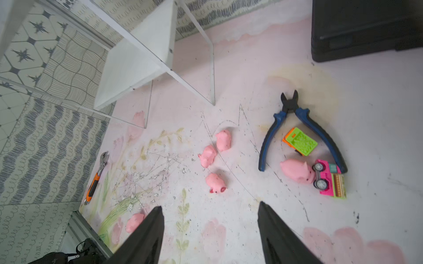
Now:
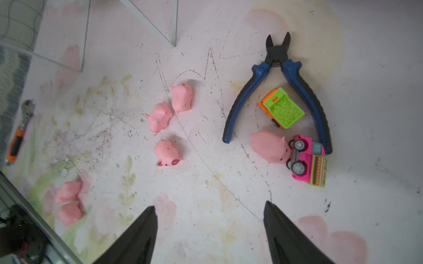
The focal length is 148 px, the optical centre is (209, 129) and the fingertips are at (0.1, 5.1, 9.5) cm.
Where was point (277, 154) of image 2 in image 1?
[302, 175]
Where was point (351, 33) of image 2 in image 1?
[342, 85]
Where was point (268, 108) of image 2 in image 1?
[290, 142]
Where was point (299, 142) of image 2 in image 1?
[318, 165]
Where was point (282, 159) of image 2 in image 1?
[308, 179]
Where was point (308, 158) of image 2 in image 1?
[328, 176]
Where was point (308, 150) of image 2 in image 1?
[326, 170]
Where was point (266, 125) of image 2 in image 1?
[292, 155]
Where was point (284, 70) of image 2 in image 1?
[297, 115]
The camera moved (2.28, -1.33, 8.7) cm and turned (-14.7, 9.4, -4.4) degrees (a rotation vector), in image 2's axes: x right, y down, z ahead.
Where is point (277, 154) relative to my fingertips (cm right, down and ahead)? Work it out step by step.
Match in image 1: (302, 175)
Lens distortion: small, but non-square pixels can throw off triangulation
Estimated depth: about 16.7 cm
Right of the camera: about 7.6 cm
Down from the camera: about 2.6 cm
From the fingertips = (right, down, depth) - fingertips = (7.6, 2.6, 16.7) - (0.1, 5.1, 9.5) = (7.5, -2.5, 7.2) cm
If I closed now, would that point be between the fingertips? no
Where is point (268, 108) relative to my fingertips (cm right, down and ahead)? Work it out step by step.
Match in image 1: (290, 142)
Lens distortion: small
With the camera's turn undone = (290, 142) rotated by (14.7, -9.4, 4.4) degrees = (261, 109)
Shift in x = 261 - 268 = -7 px, too small to triangulate
Estimated depth: about 16.9 cm
Right of the camera: about 6.8 cm
Down from the camera: about -2.2 cm
From the fingertips = (right, down, depth) - fingertips = (6.8, -2.2, 16.9) - (0.1, 5.1, 9.5) = (6.7, -7.3, 7.4) cm
If I closed now, would that point be between the fingertips? no
